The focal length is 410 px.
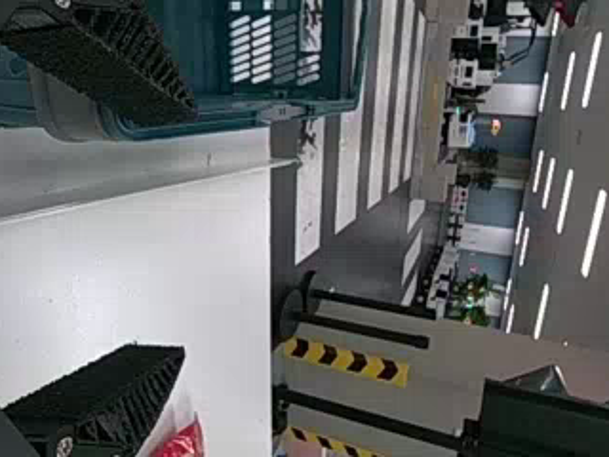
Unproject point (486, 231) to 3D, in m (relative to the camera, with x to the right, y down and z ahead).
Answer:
(4.892, 0.077, 10.731)

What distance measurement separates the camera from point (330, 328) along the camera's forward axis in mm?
2718

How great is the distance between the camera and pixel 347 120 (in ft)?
9.571

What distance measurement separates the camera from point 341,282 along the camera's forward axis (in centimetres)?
338.2

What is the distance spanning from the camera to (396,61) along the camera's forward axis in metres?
3.856

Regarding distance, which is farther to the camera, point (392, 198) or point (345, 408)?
point (392, 198)

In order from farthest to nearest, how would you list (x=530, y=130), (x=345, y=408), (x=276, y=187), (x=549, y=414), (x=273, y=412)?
1. (x=530, y=130)
2. (x=273, y=412)
3. (x=276, y=187)
4. (x=345, y=408)
5. (x=549, y=414)

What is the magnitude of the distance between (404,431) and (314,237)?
55.56 inches

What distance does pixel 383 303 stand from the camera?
273.7cm

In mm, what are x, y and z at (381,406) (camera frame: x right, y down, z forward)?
(475, 1094, 2499)

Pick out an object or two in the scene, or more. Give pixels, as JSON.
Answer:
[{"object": "crate", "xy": [212, 109]}]

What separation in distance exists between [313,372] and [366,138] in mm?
1874

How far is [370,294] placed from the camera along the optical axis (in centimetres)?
435.7

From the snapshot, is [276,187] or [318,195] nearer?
[276,187]

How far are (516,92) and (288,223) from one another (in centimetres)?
1024.7

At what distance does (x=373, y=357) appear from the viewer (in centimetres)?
241.8

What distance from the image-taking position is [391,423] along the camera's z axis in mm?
1584

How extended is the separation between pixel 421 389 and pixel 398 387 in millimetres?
138
